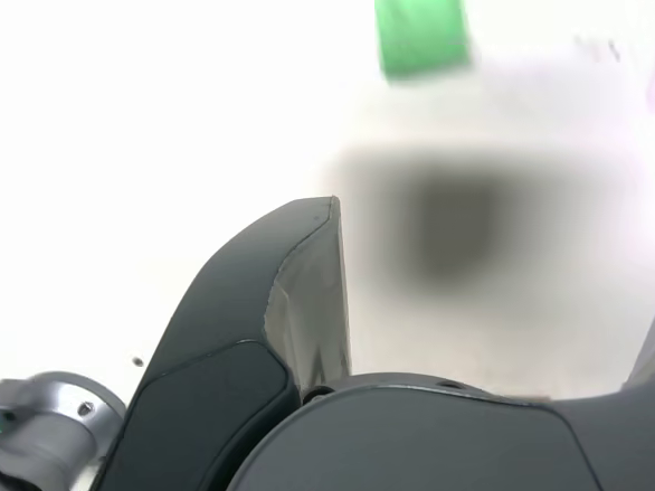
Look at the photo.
What is the depth value of the green cube near (421, 27)? A rough figure will do.
=> 23 cm
quick q: the surface at (178, 364) under 10 cm from the cam?
=> Yes
Is it more than 3.6 cm from the camera to the surface at (247, 337)?
=> Yes
What's the range from the camera to the surface at (599, 353)? A rough figure will do.
=> 31 cm
